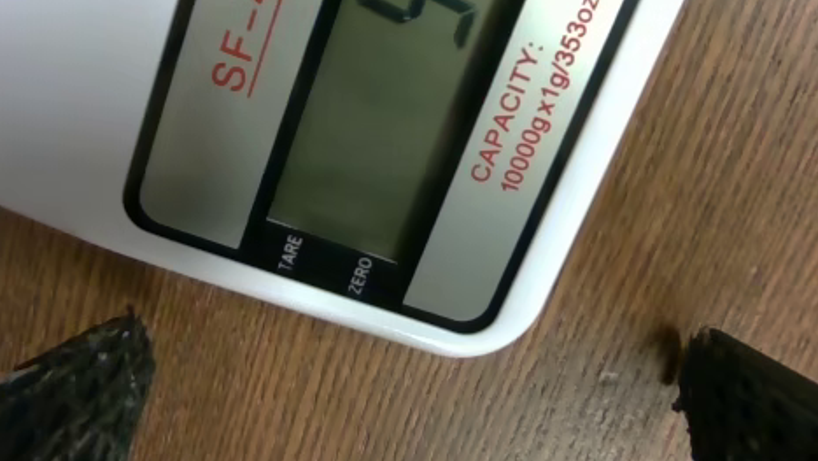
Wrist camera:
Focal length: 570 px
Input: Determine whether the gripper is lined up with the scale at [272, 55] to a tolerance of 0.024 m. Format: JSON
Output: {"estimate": false}
